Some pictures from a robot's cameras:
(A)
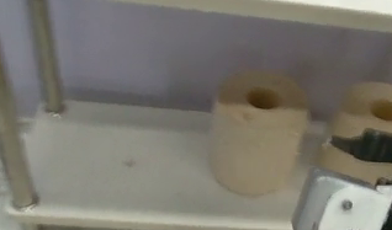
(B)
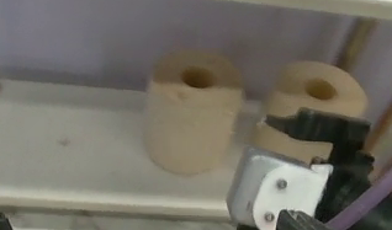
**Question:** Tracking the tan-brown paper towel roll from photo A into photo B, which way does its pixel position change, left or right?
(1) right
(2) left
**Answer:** (2) left

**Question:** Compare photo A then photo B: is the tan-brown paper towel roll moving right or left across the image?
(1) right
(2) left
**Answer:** (2) left

